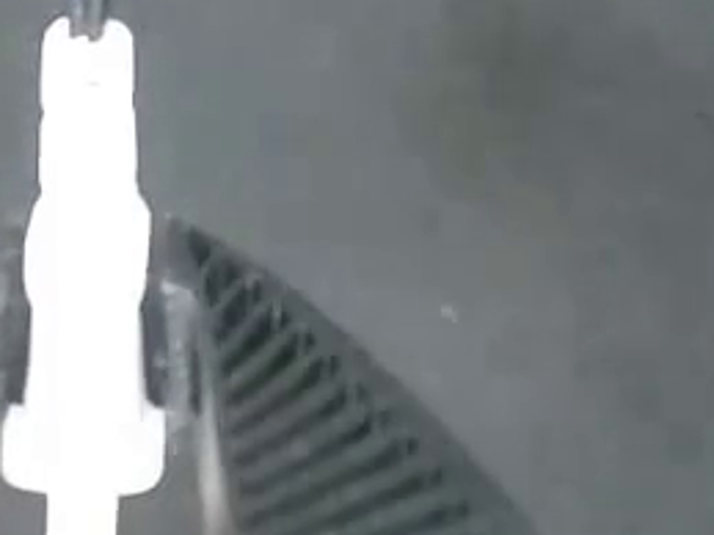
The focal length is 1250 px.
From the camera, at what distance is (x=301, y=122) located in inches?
8.79

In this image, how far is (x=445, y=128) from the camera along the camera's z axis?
23.1 cm

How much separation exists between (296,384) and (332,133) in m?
0.124

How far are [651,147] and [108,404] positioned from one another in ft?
0.491

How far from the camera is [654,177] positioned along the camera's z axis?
0.246 meters

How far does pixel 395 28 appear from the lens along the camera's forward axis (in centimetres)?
22.0

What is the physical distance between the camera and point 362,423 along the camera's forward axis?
0.102 meters

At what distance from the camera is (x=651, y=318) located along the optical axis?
0.259 metres

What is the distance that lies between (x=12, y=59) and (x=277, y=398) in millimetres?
121

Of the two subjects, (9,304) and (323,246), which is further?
(323,246)

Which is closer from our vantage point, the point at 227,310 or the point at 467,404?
the point at 227,310

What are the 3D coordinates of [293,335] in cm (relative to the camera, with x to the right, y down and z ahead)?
(-0.6, 0.6, 11.2)

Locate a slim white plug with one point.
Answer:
(81, 158)

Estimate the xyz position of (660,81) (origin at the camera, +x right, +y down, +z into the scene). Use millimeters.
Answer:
(55, -34, 238)

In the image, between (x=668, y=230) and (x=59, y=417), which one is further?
(x=668, y=230)

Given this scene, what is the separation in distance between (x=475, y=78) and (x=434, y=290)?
4.2 cm

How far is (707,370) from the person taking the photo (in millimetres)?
267

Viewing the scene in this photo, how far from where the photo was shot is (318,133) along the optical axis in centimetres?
22.5
